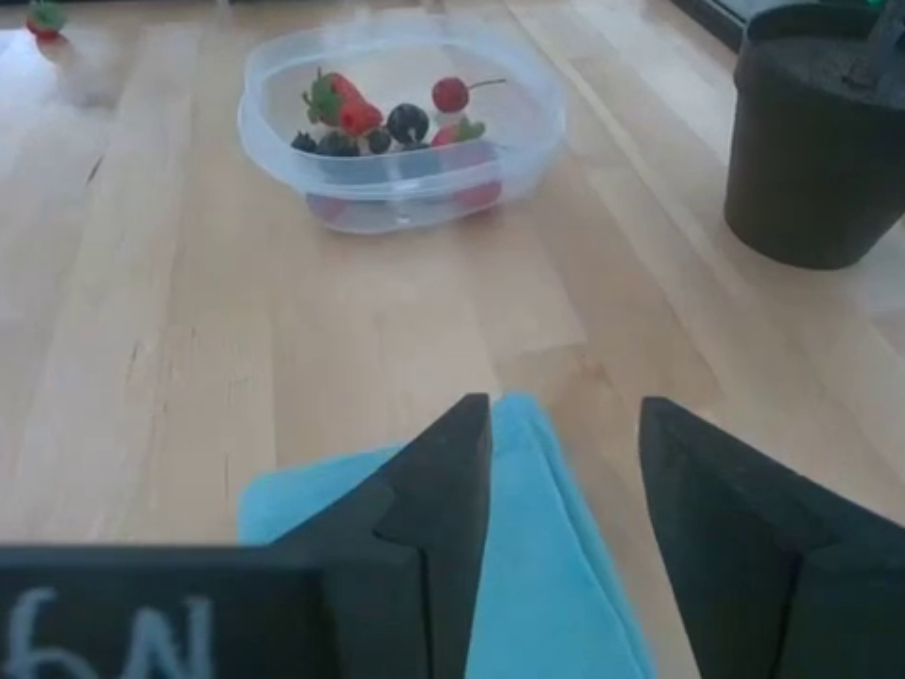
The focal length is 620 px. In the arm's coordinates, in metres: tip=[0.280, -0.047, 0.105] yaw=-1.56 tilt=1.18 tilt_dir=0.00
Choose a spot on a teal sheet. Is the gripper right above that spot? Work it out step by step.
Teal sheet: pixel (538, 566)
Going straight down, the gripper lands at: (537, 641)
Offset right in the image ≈ 0.000 m
Offset up in the image ≈ 0.022 m
Image right, in the arm's axes = (cos(yaw), sin(yaw)) = (cos(-1.56), sin(-1.56)) = (0.011, -1.000)
Image up, in the arm's axes = (-sin(yaw), cos(yaw)) = (1.000, 0.011)
Move = offset right × image right + offset up × image up = 0.000 × (0.011, -1.000) + 0.022 × (1.000, 0.011) = (0.022, 0.000) m
Target = tip + move = (0.280, -0.047) + (0.022, 0.000) = (0.302, -0.047) m
Length of the move = √(0.022² + 0.000²) = 0.022 m
Lined up (within 0.02 m)? 0.022 ≥ 0.02, so no
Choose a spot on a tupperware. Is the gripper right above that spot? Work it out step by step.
Tupperware: pixel (402, 129)
Going straight down, the gripper lands at: (537, 641)
Offset right in the image ≈ -0.073 m
Offset up in the image ≈ 0.282 m
Image right, in the arm's axes = (cos(yaw), sin(yaw)) = (cos(-1.56), sin(-1.56)) = (0.011, -1.000)
Image up, in the arm's axes = (-sin(yaw), cos(yaw)) = (1.000, 0.011)
Move = offset right × image right + offset up × image up = -0.073 × (0.011, -1.000) + 0.282 × (1.000, 0.011) = (0.281, 0.076) m
Target = tip + move = (0.280, -0.047) + (0.281, 0.076) = (0.561, 0.029) m
Length of the move = √(0.281² + 0.076²) = 0.291 m
Lined up (within 0.02 m)? 0.291 ≥ 0.02, so no
